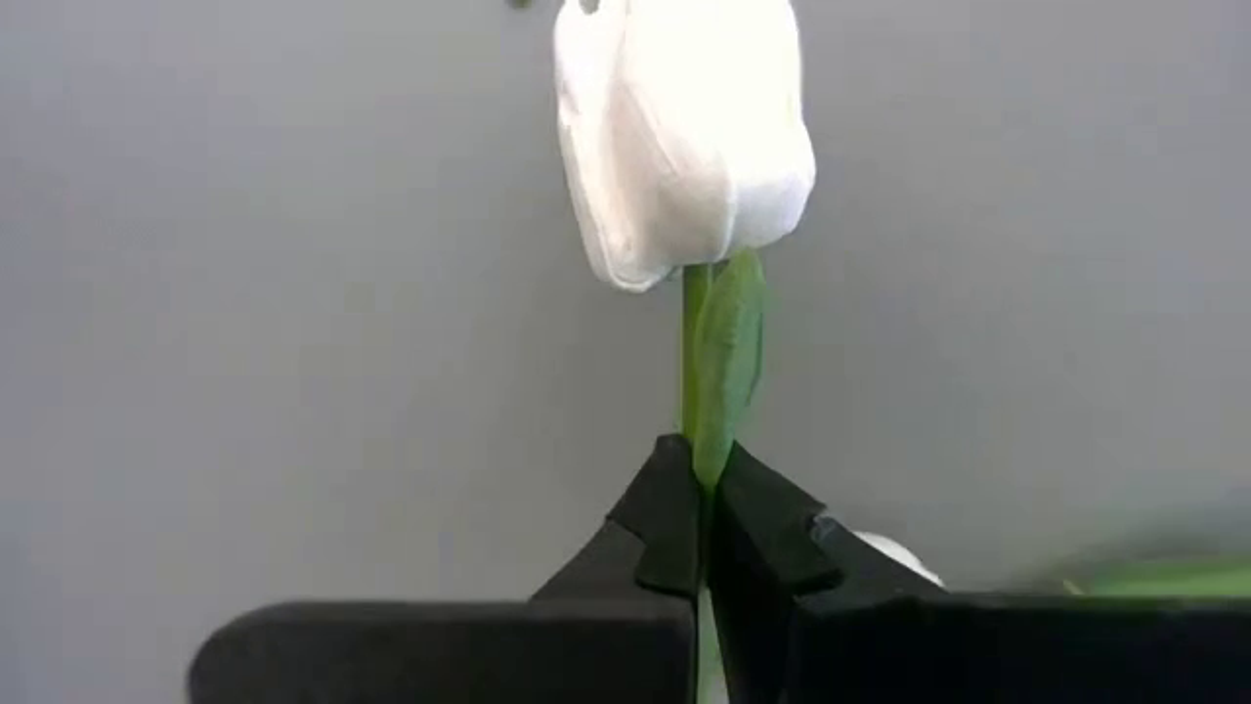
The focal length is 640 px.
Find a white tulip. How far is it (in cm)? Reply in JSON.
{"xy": [685, 133], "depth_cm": 7.7}
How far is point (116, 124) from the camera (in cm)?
12.8
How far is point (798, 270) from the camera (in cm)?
13.9
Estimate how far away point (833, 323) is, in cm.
14.2
